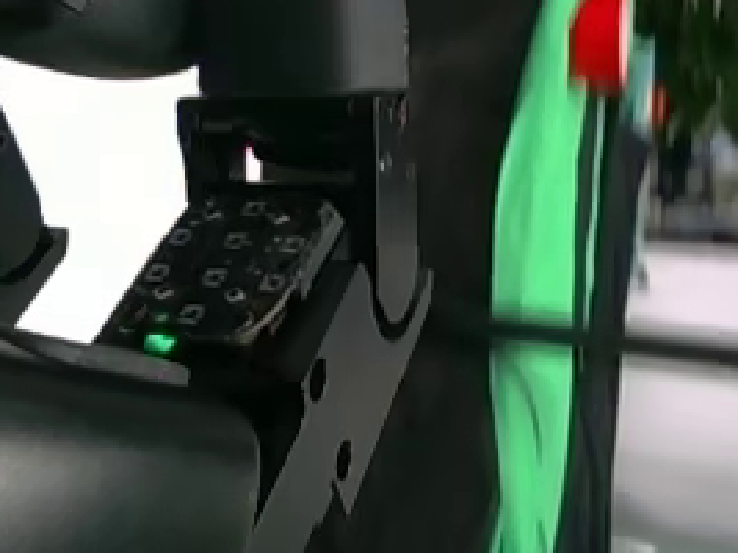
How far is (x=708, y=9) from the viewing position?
3.44m

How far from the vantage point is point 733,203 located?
499.3 cm

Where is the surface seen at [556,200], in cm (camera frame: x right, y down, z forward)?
(15.3, -6.4, 91.0)

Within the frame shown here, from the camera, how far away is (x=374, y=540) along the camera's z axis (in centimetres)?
78.9

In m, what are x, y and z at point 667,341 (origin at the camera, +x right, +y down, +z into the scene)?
(0.259, 0.055, 0.986)

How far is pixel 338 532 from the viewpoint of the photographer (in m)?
0.79

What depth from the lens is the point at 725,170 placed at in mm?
4957

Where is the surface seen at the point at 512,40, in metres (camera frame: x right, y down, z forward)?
(0.112, -0.186, 0.855)

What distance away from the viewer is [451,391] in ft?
2.65

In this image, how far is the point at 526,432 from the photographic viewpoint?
829 millimetres

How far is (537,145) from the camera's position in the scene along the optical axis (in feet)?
2.87

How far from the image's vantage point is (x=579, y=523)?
3.526ft
